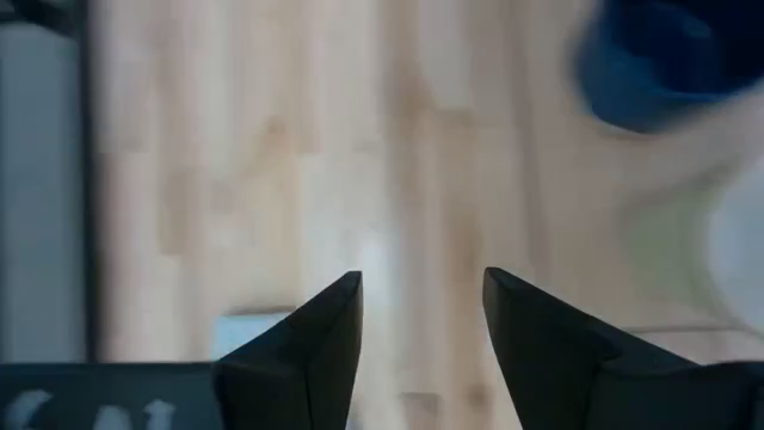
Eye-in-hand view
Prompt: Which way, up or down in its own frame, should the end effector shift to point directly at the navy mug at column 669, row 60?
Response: up

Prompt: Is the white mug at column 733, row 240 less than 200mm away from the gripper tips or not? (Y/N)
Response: N

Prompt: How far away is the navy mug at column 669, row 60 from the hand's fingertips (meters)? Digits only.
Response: 0.337

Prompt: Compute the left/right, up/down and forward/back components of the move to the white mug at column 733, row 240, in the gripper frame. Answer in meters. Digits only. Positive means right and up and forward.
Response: 0.241, -0.054, 0.159

